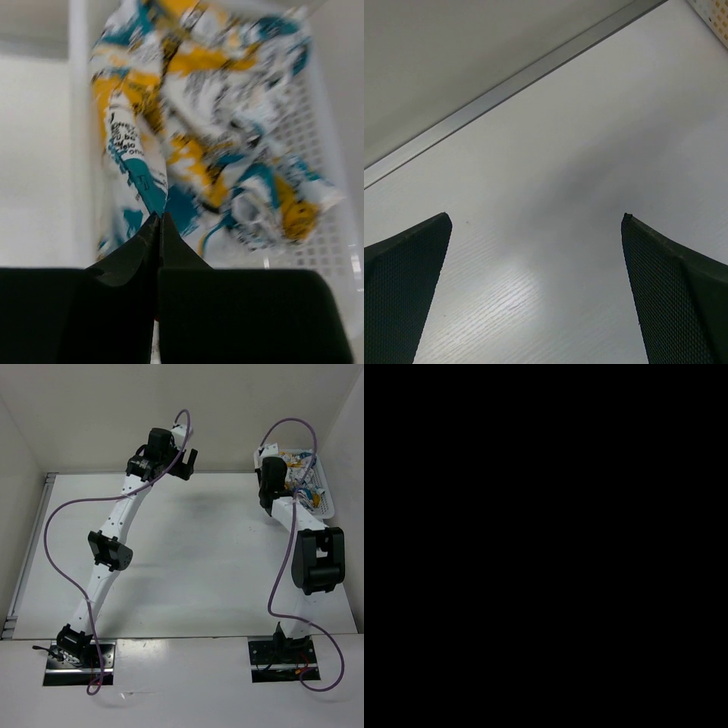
Camera distance of the spot at (141, 46)?
A. 88.1 in
B. 42.9 in
C. 10.2 in
D. 20.9 in
C. 10.2 in
Let me know the depth of the shorts near (227, 114).
A. 12.4 in
B. 23.6 in
C. 85.7 in
D. 45.0 in
A. 12.4 in
Quick one: depth of the spot at (51, 346)?
A. 2.5 in
B. 0.5 in
C. 0.2 in
D. 1.1 in
D. 1.1 in
Not the pixel distance, the real one: how far is the spot at (156, 20) from the shorts near (227, 114)?
A. 4.5 in
B. 8.3 in
A. 4.5 in
Measure how far the spot at (36, 212) and the spot at (322, 161) are from each other.
A. 11.6 in
B. 7.1 in
A. 11.6 in
